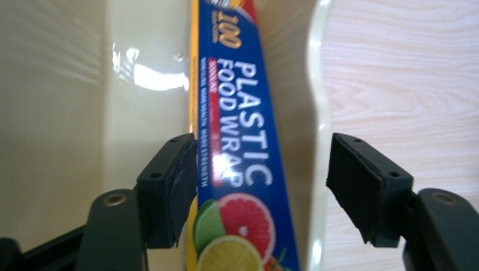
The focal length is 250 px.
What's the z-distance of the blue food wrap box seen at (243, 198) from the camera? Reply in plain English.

Depth: 129 mm.

